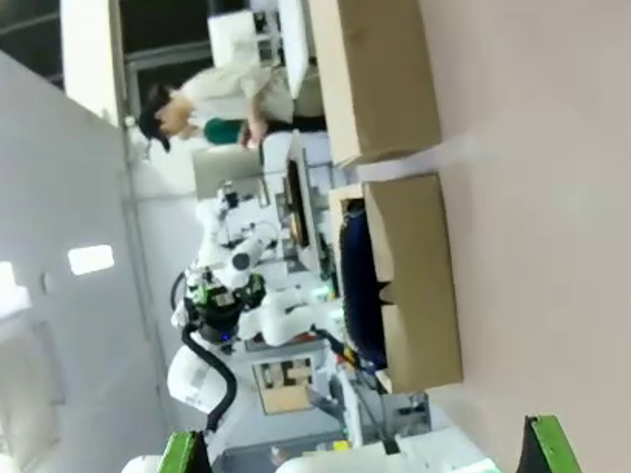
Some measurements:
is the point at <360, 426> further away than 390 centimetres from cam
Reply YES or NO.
NO.

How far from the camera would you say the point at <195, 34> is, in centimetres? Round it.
In this image, the depth of the point at <195, 34> is roughly 565 centimetres.

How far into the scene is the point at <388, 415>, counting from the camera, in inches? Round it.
From the lens, the point at <388, 415> is about 102 inches away.

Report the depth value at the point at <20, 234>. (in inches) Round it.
Relative to the camera, the point at <20, 234> sits at a depth of 125 inches.

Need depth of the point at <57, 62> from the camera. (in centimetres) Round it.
The point at <57, 62> has a depth from the camera of 490 centimetres.

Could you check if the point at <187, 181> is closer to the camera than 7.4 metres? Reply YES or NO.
YES.

